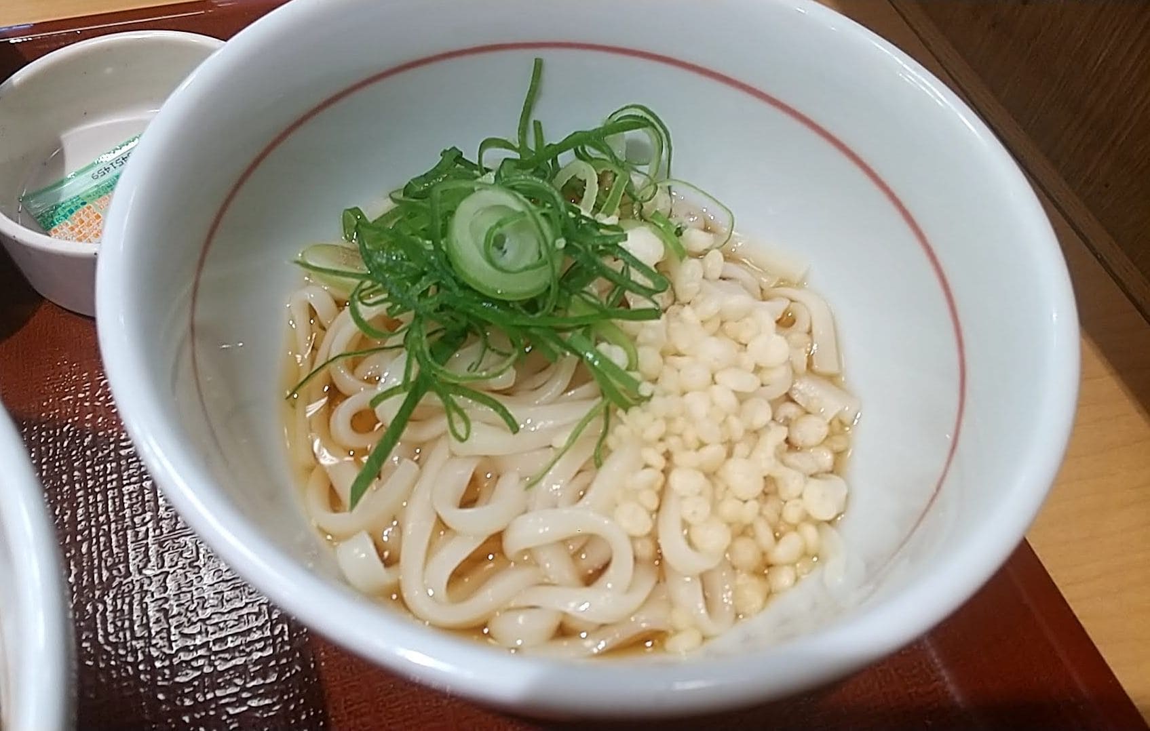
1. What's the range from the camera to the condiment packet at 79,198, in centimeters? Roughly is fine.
Depth: 30cm.
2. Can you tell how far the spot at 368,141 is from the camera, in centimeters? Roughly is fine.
About 26cm from the camera.
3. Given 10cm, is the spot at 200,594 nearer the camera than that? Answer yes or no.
No
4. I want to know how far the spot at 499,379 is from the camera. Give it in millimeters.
247mm, roughly.
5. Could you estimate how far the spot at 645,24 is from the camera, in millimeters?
That's 248mm.
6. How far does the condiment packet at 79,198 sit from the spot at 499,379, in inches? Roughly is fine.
~4in
